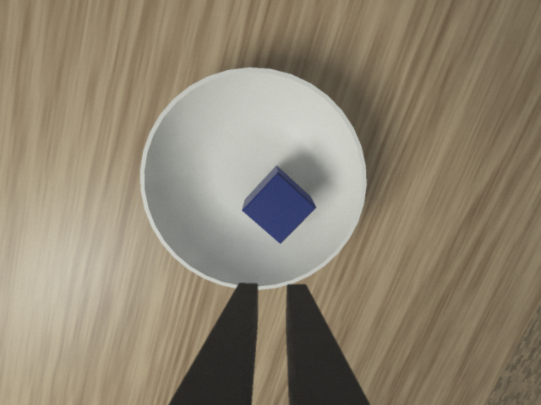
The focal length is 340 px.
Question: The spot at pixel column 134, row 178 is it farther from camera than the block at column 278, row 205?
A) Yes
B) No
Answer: A) Yes

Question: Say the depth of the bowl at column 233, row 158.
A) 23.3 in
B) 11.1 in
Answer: B) 11.1 in

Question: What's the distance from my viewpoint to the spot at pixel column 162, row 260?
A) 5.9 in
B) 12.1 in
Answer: B) 12.1 in

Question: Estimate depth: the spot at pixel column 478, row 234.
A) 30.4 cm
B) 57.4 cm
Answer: A) 30.4 cm

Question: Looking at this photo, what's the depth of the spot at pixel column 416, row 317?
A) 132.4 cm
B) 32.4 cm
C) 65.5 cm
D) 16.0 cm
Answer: B) 32.4 cm

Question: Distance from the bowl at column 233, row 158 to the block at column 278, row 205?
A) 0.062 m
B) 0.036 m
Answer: A) 0.062 m

